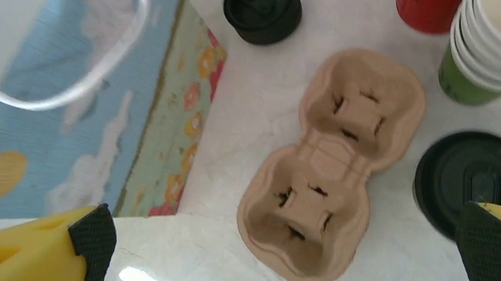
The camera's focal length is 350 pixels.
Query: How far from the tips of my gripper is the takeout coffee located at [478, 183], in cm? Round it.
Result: approx 22 centimeters
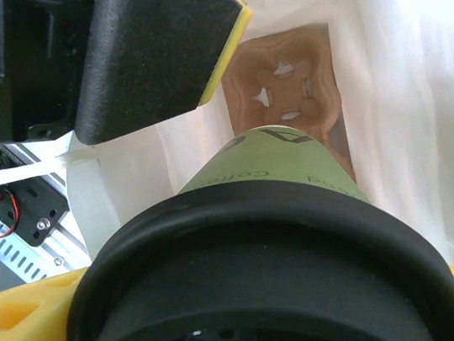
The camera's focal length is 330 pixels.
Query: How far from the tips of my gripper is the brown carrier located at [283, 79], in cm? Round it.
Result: approx 25 centimeters
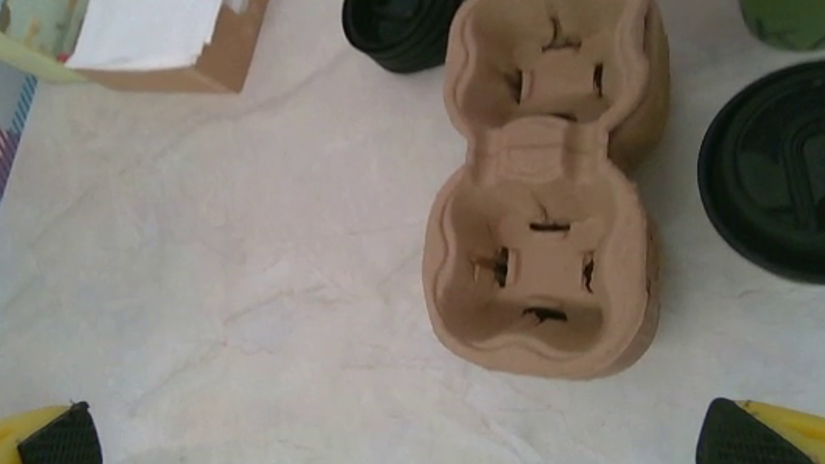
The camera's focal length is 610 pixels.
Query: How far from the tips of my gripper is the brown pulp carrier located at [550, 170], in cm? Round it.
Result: approx 22 centimeters
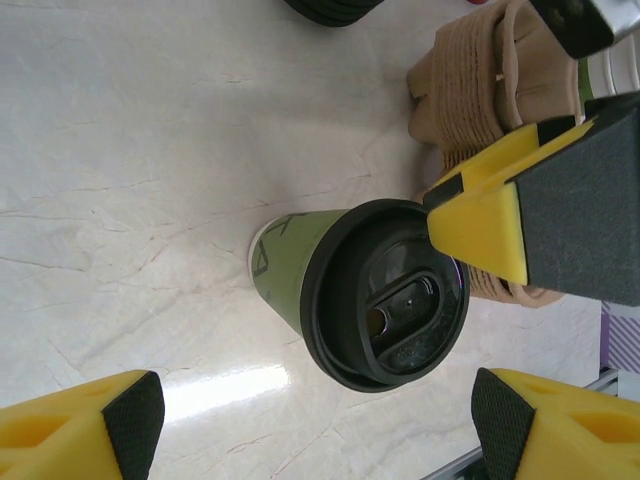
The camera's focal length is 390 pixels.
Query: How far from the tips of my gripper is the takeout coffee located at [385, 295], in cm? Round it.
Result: approx 8 centimeters
